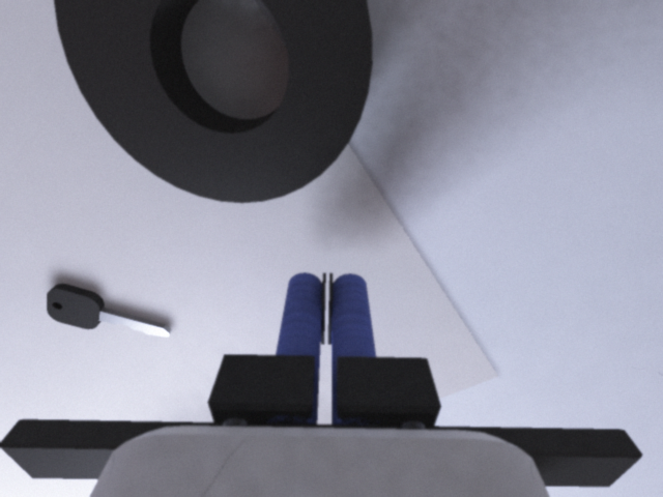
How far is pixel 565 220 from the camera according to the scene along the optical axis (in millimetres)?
122

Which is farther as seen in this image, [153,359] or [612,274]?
[153,359]

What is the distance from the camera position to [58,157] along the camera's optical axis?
10.7cm

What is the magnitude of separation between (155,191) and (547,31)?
0.426 feet

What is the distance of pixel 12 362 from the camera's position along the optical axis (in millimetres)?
160

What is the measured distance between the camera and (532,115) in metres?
0.10

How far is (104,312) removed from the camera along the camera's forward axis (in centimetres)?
13.9

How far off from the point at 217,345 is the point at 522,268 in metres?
0.14

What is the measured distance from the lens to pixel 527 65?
0.312 ft

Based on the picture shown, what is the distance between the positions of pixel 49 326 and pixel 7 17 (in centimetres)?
12.2

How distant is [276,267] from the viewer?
0.13 m

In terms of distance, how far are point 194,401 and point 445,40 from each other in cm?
19.8

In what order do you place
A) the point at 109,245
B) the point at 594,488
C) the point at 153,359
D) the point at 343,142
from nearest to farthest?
the point at 343,142
the point at 109,245
the point at 153,359
the point at 594,488

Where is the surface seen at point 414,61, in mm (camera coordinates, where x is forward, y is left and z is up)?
(94, -24, 54)

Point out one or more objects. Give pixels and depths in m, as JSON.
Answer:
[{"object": "key", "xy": [93, 311], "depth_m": 0.138}]

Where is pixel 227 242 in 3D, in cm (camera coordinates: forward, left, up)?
(12.5, 4.0, 0.2)

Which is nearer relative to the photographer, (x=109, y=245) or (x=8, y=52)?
(x=8, y=52)

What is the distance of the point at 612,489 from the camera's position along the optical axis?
244mm
